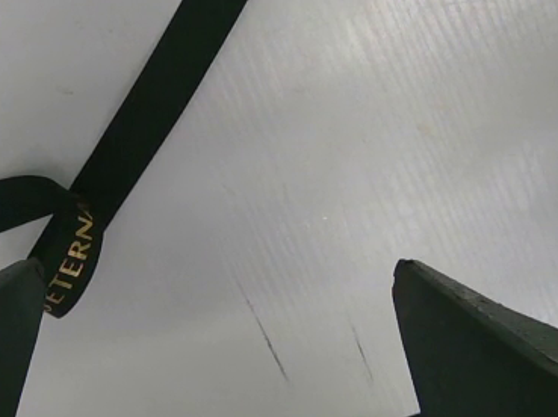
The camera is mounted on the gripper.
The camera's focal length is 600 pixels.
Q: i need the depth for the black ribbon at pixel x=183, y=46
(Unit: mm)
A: About 254 mm.
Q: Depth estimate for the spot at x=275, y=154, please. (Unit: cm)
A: It's roughly 27 cm from the lens.
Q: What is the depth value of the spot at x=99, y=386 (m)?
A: About 0.30 m.
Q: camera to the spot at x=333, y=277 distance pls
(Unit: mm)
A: It's about 287 mm away.
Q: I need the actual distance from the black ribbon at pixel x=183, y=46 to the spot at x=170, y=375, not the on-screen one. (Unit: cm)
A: I'd say 16 cm.
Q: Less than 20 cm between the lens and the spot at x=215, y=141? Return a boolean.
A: false
